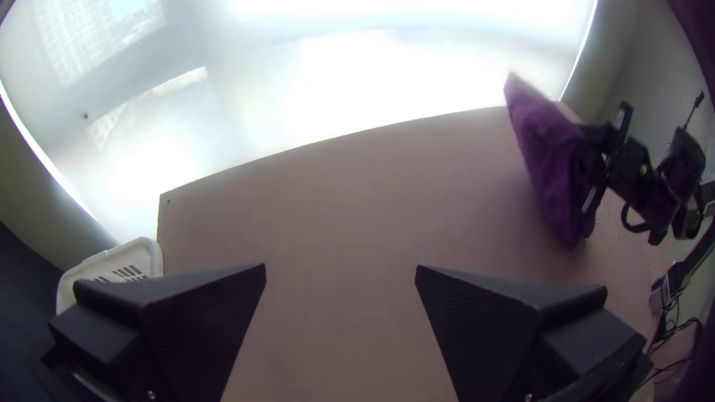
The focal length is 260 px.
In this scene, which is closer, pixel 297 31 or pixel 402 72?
pixel 297 31

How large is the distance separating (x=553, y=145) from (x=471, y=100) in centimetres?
51.3

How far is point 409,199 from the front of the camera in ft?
1.266

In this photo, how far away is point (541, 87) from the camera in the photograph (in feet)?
2.309

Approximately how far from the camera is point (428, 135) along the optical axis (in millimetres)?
469

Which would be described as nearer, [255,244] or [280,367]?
[280,367]

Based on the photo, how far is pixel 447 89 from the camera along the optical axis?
2.022 ft

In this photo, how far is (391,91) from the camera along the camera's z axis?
0.574 metres

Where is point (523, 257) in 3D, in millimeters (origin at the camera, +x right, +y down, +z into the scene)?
(286, 80, 318)

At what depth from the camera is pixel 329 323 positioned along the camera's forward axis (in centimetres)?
29.0

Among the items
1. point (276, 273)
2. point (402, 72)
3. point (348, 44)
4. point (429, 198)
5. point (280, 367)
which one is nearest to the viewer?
point (280, 367)

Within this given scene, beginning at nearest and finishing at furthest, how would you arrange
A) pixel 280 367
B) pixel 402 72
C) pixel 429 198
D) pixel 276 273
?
pixel 280 367
pixel 276 273
pixel 429 198
pixel 402 72

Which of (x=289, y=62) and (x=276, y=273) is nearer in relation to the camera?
(x=276, y=273)

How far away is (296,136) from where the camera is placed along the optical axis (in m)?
0.591

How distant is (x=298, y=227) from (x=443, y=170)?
0.262 meters

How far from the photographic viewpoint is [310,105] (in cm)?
53.9

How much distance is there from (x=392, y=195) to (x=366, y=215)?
5.4 cm

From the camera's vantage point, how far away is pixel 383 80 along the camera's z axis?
21.40 inches

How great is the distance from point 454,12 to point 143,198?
917 mm

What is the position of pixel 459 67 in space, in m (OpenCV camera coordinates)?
(0.326, -0.376, 0.567)

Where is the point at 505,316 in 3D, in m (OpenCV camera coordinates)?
(0.043, 0.028, 0.051)

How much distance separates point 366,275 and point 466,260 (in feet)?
0.473

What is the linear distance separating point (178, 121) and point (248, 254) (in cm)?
33.6
